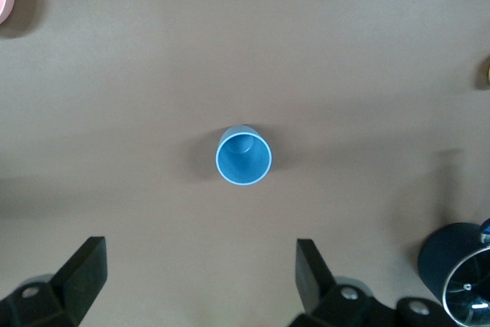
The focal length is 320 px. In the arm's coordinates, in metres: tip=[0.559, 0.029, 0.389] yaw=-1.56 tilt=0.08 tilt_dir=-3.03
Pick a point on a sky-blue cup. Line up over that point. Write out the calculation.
Sky-blue cup: pixel (244, 153)
Going straight down, the gripper lands at: (214, 119)
Gap right in the image ≈ 0.049 m
Gap up in the image ≈ -0.059 m
Image right, in the arm's axes = (cos(yaw), sin(yaw)) = (cos(-1.56), sin(-1.56)) = (0.011, -1.000)
Image up, in the arm's axes = (-sin(yaw), cos(yaw)) = (1.000, 0.011)
Move = gap right * image right + gap up * image up = 0.049 * (0.011, -1.000) + (-0.059) * (1.000, 0.011) = (-0.058, -0.050) m
Goal = tip + move = (0.559, 0.029) + (-0.058, -0.050) = (0.501, -0.021) m
Length of the move = sqrt((-0.058)^2 + (-0.050)^2) = 0.077 m
Already lined up (within 0.02 m)? 0.077 >= 0.02, so no
